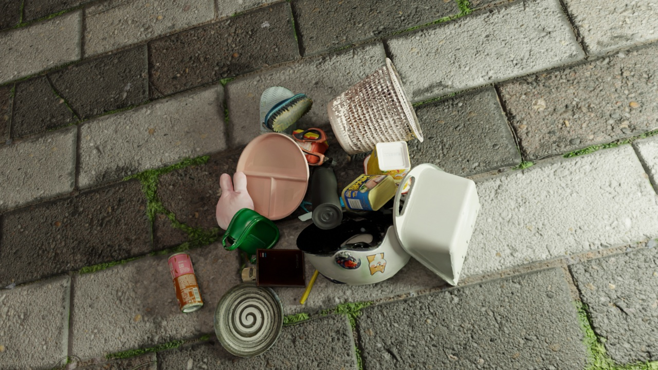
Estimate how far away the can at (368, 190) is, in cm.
108.6
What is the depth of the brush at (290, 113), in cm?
124.0
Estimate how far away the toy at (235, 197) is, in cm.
124.9
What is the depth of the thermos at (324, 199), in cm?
113.8
